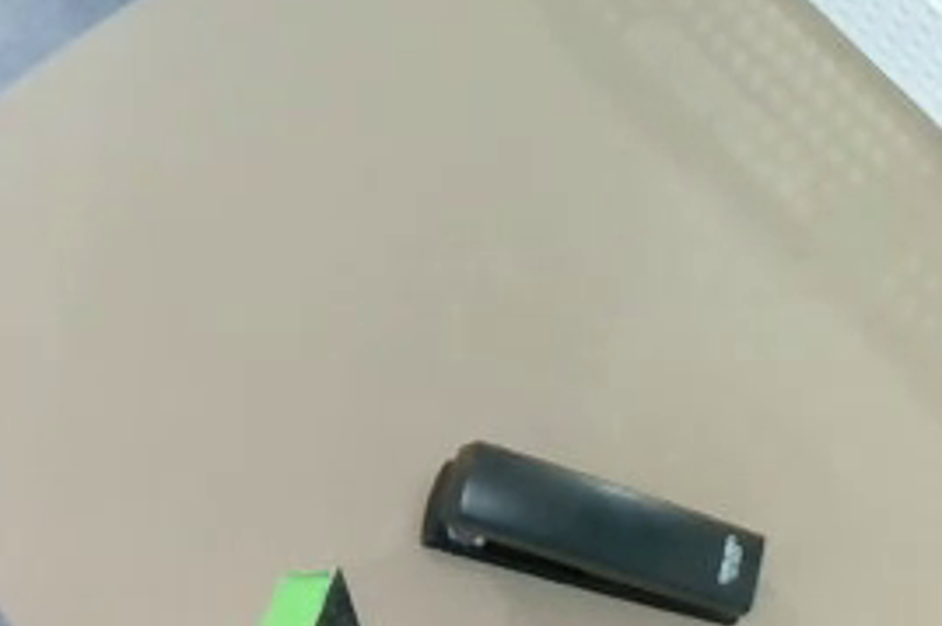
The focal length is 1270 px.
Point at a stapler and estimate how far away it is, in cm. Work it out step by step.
Pixel: (593, 536)
Opposite edges: (430, 488), (757, 581)
Size in the image = sqrt((757 - 430)^2 + (581 - 488)^2) = 340 px
Real size: about 11.7 cm
Depth = focal length * real size / size in the image = 1270 * 11.7 / 340 = 43.7 cm
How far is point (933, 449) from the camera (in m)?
0.49
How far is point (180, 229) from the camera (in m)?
0.49
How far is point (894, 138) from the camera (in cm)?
55.2
